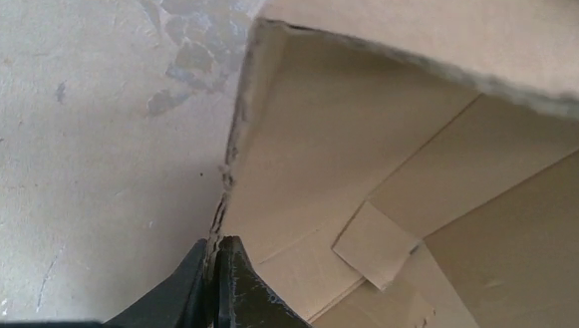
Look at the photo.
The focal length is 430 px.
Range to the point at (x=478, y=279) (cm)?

32.5 cm

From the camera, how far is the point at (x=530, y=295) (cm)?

29.8 cm

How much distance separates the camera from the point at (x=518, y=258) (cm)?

30.2 cm

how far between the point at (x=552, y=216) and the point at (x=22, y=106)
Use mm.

312 mm

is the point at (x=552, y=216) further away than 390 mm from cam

no

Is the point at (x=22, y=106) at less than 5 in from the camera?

no

